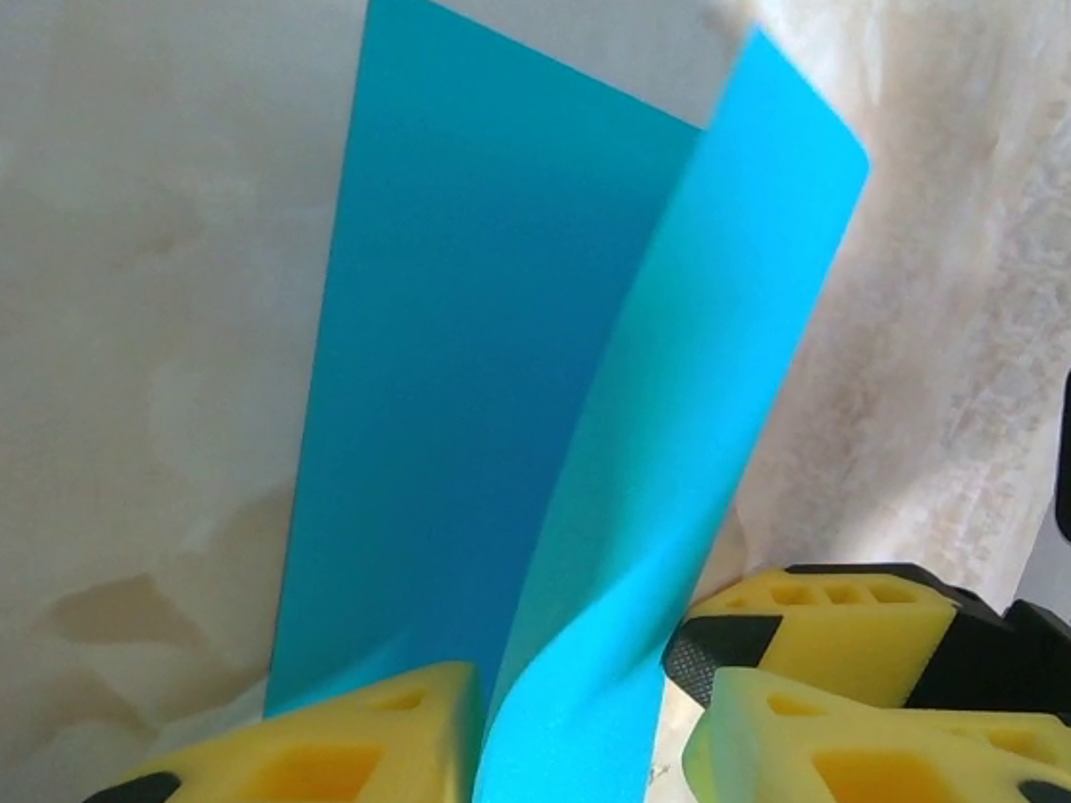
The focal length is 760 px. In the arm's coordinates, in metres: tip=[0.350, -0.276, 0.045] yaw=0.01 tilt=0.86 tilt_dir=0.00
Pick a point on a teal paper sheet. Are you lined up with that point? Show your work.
Teal paper sheet: at (573, 278)
Where the gripper would land if lowered vertically: (450, 601)
Offset right in the image: about 0.025 m
Offset up in the image: about 0.043 m
Image right, in the arm's axes = (cos(yaw), sin(yaw)) = (cos(0.01), sin(0.01)) = (1.000, 0.010)
Image up, in the arm's axes = (-sin(yaw), cos(yaw)) = (-0.010, 1.000)
Move = offset right * image right + offset up * image up = 0.025 * (1.000, 0.010) + 0.043 * (-0.010, 1.000) = (0.025, 0.043) m
New position = tip + move = (0.350, -0.276) + (0.025, 0.043) = (0.375, -0.233) m
Distance to move = sqrt(0.025^2 + 0.043^2) = 0.050 m
Lined up (within 0.02 m)? 0.050 >= 0.02, so no
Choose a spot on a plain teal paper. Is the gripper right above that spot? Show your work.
Plain teal paper: at (509, 185)
Where the gripper would land if lowered vertically: (450, 601)
Offset right in the image: about 0.014 m
Offset up in the image: about 0.057 m
Image right, in the arm's axes = (cos(yaw), sin(yaw)) = (cos(0.01), sin(0.01)) = (1.000, 0.010)
Image up, in the arm's axes = (-sin(yaw), cos(yaw)) = (-0.010, 1.000)
Move = offset right * image right + offset up * image up = 0.014 * (1.000, 0.010) + 0.057 * (-0.010, 1.000) = (0.013, 0.057) m
New position = tip + move = (0.350, -0.276) + (0.013, 0.057) = (0.363, -0.219) m
Distance to move = sqrt(0.013^2 + 0.057^2) = 0.058 m
Lined up (within 0.02 m)? 0.058 >= 0.02, so no
